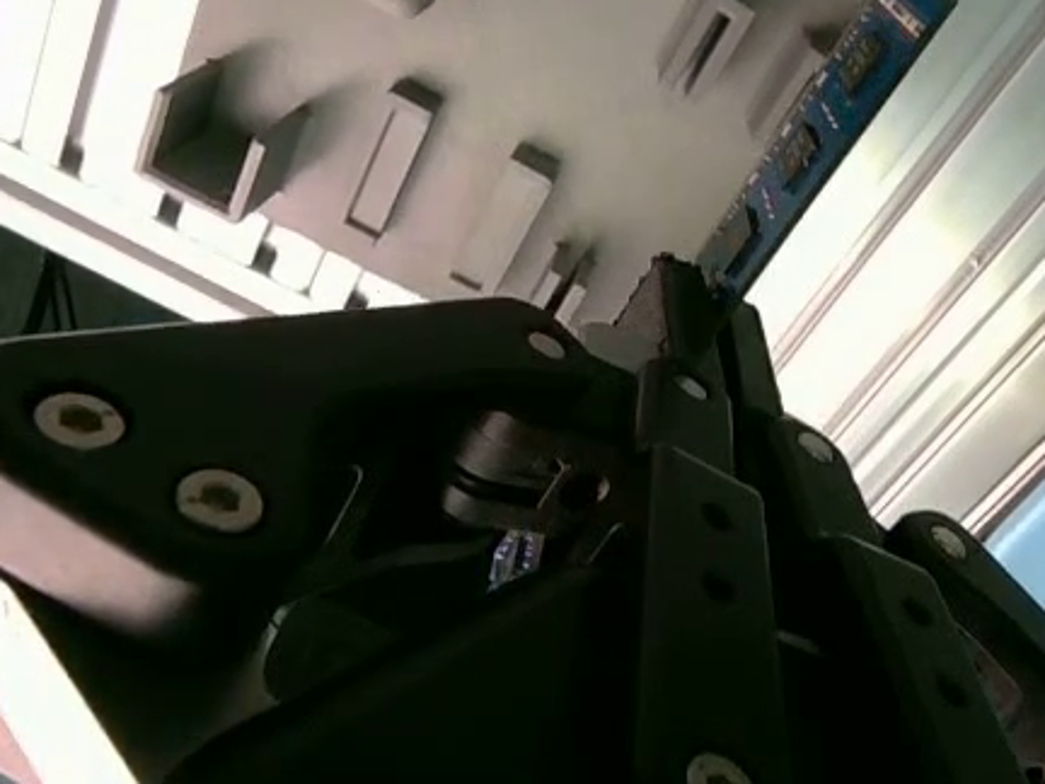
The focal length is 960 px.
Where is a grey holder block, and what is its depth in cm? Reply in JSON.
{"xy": [218, 165], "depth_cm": 33.9}
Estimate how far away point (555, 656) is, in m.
0.079
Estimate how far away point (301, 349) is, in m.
0.095
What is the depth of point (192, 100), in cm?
32.5
